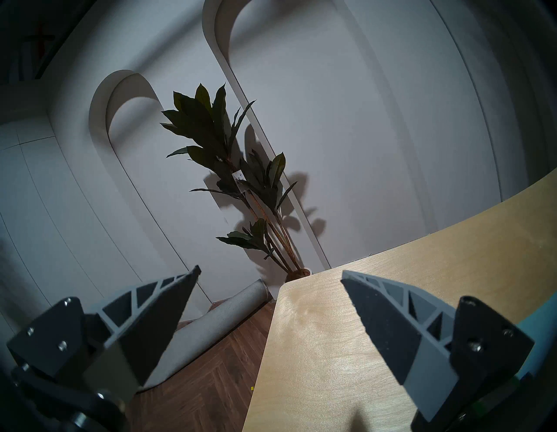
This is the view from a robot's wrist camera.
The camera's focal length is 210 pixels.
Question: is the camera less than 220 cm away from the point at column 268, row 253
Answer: Yes.

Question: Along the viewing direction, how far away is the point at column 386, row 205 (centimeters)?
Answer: 145.9

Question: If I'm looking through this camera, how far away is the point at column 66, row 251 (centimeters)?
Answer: 144.3

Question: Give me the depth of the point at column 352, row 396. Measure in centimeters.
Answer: 20.9

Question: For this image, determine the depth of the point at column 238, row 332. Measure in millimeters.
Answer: 1572

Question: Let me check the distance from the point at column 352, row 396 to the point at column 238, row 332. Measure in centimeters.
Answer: 157.3

